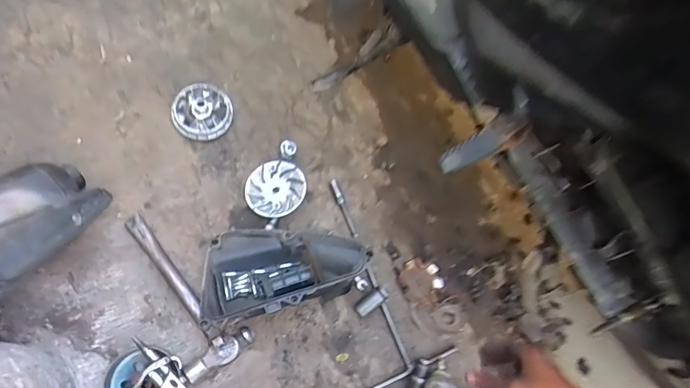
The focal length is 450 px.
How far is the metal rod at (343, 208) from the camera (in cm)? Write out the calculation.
Opposite edges: (331, 180), (357, 238)
Real size ~ 12.0 cm
Size in pixels = sqrt((357 - 331)**2 + (238 - 180)**2) = 64 px
Depth = focal length * real size / size in pixels = 450 * 12.0 / 64 = 84.4 cm
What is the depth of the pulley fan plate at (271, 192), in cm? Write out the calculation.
Opposite edges: (243, 189), (306, 189)
Real size ~ 11.6 cm
Size in pixels = 306 - 243 = 63 px
Depth = focal length * real size / size in pixels = 450 * 11.6 / 63 = 82.9 cm
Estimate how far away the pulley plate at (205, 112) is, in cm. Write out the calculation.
Opposite edges: (170, 112), (233, 112)
Real size ~ 12.0 cm
Size in pixels = 233 - 170 = 63 px
Depth = focal length * real size / size in pixels = 450 * 12.0 / 63 = 85.7 cm
